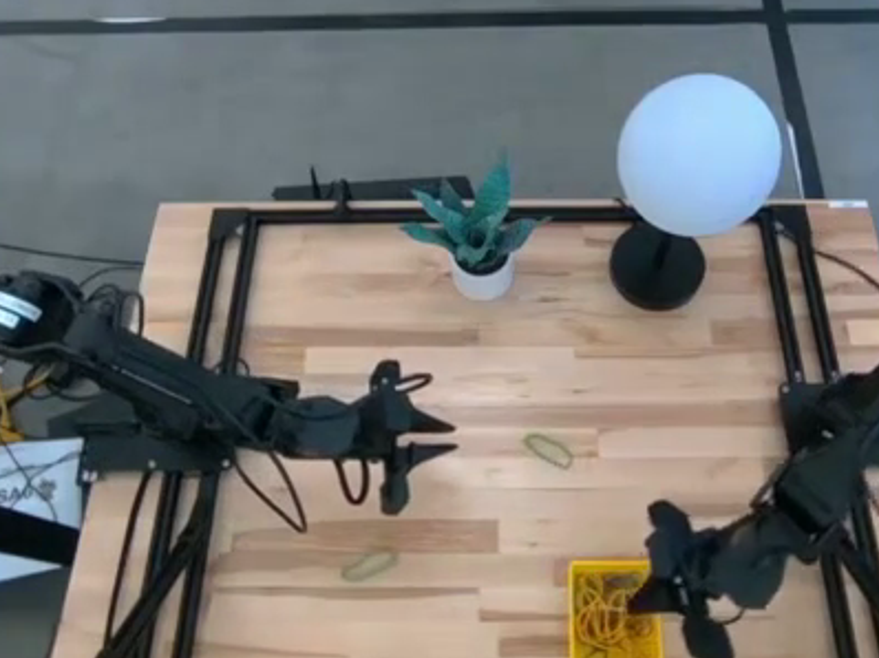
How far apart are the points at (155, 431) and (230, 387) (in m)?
0.21
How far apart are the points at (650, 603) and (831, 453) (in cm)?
26.7
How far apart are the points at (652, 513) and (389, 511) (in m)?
0.31
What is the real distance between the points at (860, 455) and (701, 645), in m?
0.25
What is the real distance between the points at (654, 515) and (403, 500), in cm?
29.7
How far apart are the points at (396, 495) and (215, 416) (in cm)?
21.5
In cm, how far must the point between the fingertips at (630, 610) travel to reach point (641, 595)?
2.9
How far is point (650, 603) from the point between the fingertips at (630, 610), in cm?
3.9
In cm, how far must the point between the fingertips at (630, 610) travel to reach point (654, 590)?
4.1
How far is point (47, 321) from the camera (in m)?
0.71
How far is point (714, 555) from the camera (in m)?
0.75
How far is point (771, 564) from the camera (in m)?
0.66
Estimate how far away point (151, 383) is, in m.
0.72
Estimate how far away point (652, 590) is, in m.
0.81
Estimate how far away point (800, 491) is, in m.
0.71
